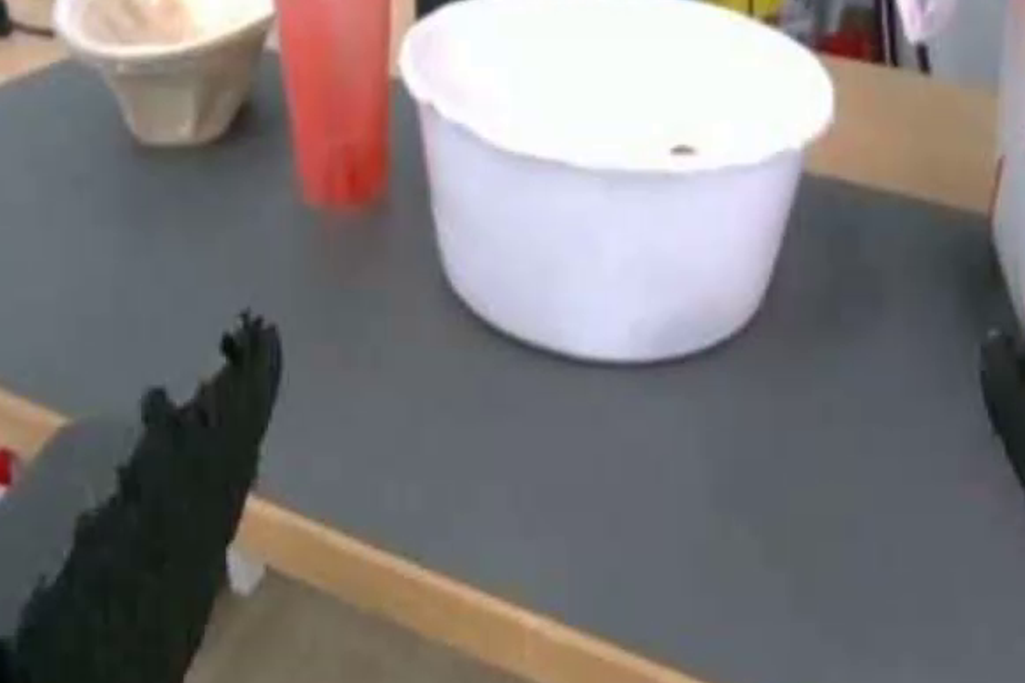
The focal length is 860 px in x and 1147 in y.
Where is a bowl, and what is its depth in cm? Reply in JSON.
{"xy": [614, 133], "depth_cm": 57.5}
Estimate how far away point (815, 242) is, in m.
0.566
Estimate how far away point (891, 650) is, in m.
0.327
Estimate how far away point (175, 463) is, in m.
0.092
